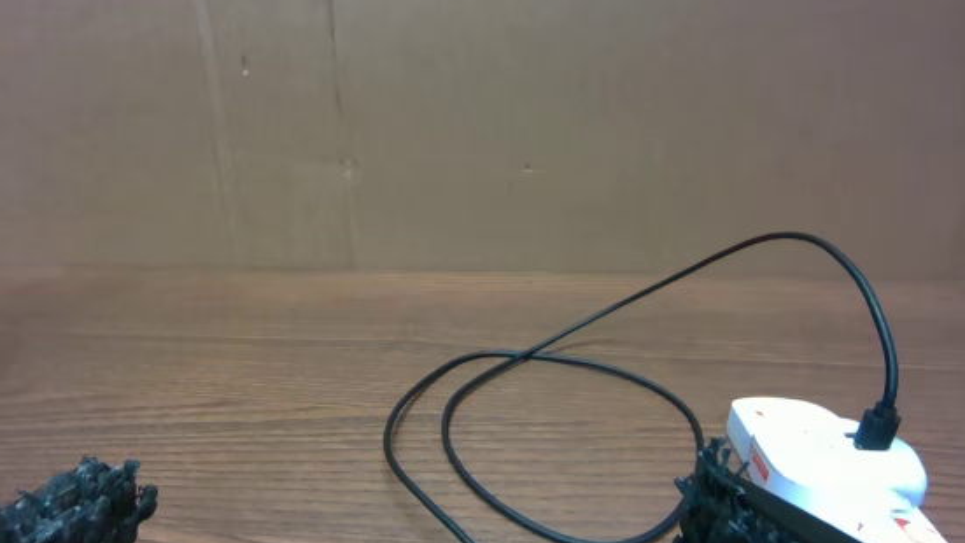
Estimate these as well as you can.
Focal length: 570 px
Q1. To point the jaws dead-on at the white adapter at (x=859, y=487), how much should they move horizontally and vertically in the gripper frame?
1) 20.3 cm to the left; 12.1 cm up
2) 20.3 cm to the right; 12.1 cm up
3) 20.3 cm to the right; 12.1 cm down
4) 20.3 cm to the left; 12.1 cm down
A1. 3)

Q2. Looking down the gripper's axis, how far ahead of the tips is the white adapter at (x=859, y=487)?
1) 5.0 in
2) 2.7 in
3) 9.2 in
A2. 1)

